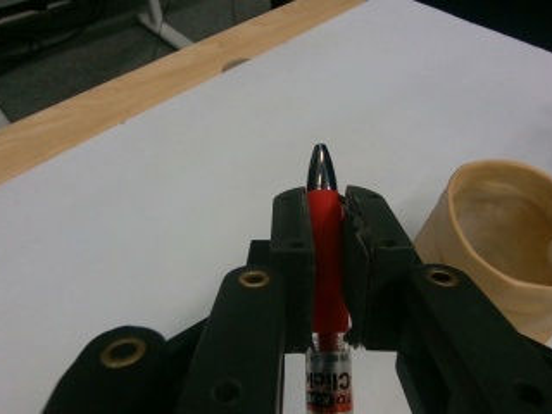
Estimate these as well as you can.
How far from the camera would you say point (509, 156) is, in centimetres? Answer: around 30 centimetres
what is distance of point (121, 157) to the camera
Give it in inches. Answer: around 12 inches
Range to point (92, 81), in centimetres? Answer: around 149 centimetres
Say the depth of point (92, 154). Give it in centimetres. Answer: around 30 centimetres
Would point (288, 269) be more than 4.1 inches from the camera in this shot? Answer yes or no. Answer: no
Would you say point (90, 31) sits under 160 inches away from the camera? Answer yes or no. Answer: yes
